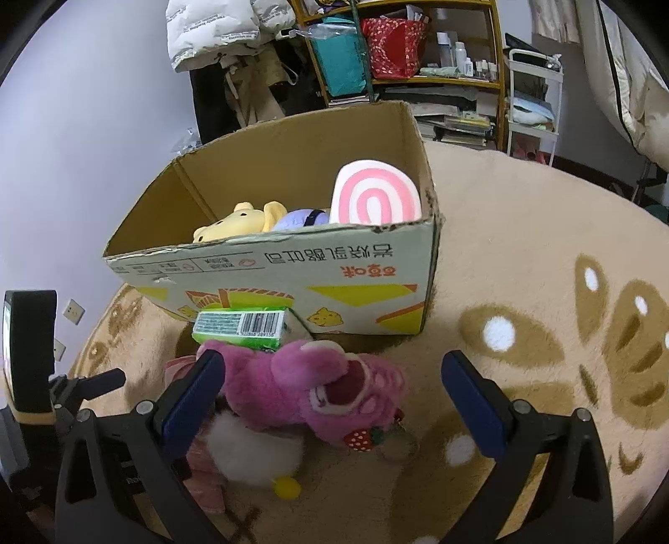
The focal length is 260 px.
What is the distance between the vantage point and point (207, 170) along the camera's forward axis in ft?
0.780

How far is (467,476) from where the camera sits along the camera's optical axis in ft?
0.352

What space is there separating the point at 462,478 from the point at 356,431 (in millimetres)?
85

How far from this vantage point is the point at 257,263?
0.394 feet

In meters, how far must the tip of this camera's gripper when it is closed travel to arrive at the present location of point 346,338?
0.061

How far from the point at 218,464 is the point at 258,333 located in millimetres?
92

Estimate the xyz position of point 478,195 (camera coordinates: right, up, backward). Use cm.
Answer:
(16.3, 9.2, -24.8)

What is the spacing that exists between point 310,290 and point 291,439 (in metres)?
0.087

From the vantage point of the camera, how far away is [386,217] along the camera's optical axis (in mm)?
136

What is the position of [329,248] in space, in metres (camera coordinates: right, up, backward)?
(-0.002, 0.012, -0.106)

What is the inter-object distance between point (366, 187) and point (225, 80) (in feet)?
3.237

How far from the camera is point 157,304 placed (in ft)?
0.674

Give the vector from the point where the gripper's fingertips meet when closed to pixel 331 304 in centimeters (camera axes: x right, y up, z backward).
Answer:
(-0.2, 2.1, -1.9)

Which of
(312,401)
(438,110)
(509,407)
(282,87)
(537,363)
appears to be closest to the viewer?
(509,407)

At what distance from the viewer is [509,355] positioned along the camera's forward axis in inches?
5.71

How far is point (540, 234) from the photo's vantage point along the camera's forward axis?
19.5 centimetres

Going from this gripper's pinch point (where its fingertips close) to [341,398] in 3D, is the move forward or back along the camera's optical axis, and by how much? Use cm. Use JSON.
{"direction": "back", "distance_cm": 2.0}

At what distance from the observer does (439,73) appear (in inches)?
24.96

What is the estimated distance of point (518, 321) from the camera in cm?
15.7

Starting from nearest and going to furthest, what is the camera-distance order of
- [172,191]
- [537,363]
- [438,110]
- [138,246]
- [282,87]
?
[537,363]
[138,246]
[172,191]
[438,110]
[282,87]

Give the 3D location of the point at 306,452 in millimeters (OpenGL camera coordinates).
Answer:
(-18, -116, -143)

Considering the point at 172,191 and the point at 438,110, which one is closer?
the point at 172,191

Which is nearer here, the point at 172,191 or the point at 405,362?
the point at 405,362

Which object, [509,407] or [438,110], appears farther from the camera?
[438,110]

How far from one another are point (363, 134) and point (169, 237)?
0.216m

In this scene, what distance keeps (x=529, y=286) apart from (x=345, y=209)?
16.6 centimetres

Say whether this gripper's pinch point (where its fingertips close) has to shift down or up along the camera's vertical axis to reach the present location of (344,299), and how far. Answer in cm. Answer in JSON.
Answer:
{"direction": "up", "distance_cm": 2.5}
